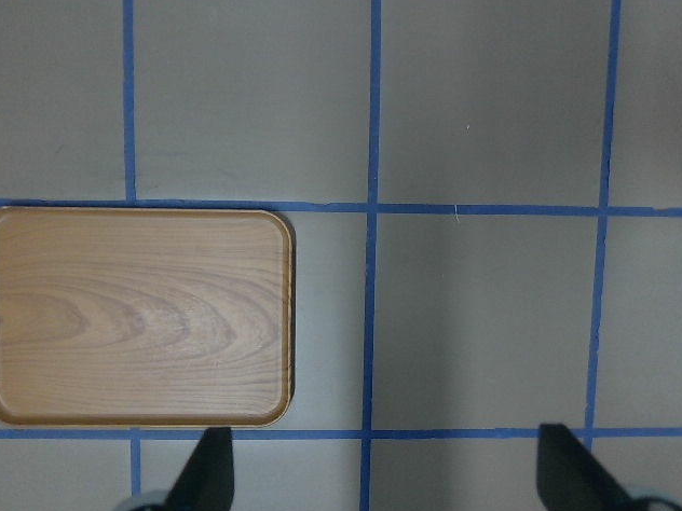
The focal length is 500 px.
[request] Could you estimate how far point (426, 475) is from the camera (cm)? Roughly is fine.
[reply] Approximately 54 cm
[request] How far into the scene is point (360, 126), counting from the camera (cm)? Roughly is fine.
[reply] Approximately 51 cm
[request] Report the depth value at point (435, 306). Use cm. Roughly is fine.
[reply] Approximately 53 cm
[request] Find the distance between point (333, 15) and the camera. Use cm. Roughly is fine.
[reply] Approximately 50 cm
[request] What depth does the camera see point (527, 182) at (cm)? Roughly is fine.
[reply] Approximately 52 cm
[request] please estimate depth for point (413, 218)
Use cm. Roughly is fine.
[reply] Approximately 52 cm
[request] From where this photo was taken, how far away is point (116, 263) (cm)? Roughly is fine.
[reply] Approximately 51 cm
